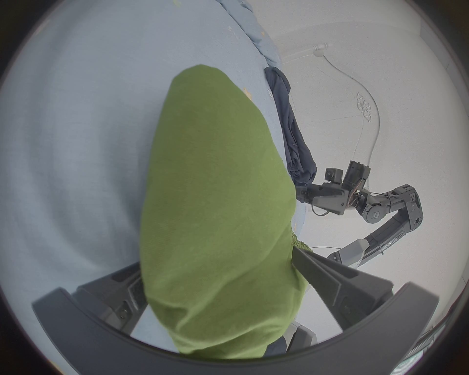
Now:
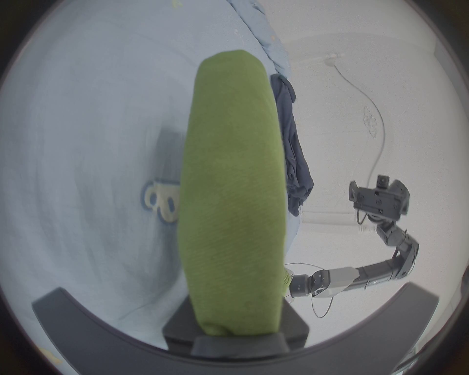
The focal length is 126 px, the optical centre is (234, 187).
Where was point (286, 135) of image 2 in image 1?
[286, 123]
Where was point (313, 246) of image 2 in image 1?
[321, 233]
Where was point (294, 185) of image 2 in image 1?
[299, 170]
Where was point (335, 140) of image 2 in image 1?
[332, 126]
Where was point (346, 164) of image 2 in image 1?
[344, 148]
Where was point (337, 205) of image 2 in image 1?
hidden
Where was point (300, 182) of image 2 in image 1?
[304, 167]
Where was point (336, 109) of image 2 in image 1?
[329, 96]
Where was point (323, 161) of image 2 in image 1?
[322, 148]
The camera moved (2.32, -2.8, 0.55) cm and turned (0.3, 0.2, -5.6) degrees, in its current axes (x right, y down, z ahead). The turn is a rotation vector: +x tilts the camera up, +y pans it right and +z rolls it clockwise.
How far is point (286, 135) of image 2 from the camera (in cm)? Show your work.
Same point in image 1: (286, 123)
Lens distortion: too large to triangulate
Depth ≈ 37.7 cm
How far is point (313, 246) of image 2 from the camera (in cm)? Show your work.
Same point in image 1: (321, 233)
Lens distortion: too large to triangulate
Depth ≈ 74.5 cm
